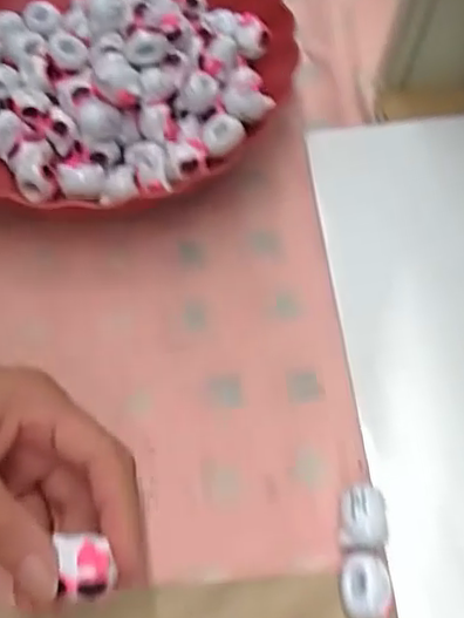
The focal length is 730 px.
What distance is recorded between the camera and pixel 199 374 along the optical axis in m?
0.375

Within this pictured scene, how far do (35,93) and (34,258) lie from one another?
104 millimetres

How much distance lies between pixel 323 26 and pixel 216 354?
23.9cm

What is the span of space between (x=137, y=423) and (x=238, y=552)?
0.245ft

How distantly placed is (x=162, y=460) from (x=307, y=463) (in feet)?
0.227

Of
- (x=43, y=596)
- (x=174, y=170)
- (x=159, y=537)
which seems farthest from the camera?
(x=174, y=170)

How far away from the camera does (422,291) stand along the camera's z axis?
15.87 inches

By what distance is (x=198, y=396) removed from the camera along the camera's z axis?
1.213ft

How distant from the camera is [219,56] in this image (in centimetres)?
42.5

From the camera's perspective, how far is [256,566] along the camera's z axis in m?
0.333

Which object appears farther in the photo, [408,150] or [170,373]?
[408,150]

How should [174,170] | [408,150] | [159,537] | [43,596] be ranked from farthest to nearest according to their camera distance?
1. [408,150]
2. [174,170]
3. [159,537]
4. [43,596]

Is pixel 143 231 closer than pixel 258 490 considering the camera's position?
No

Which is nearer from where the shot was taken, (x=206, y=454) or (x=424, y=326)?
(x=206, y=454)

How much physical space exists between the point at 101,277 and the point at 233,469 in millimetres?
124

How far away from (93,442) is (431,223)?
0.755 ft

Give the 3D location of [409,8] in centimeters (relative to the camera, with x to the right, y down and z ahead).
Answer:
(10.2, -17.2, 40.1)

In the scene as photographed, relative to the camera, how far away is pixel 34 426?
0.295m

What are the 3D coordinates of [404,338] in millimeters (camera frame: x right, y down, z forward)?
(93, 15, 396)

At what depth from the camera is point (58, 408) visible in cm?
29.7

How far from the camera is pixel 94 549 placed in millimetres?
285

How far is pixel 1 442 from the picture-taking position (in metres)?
0.293

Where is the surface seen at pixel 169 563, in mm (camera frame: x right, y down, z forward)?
(-27, 109, 330)
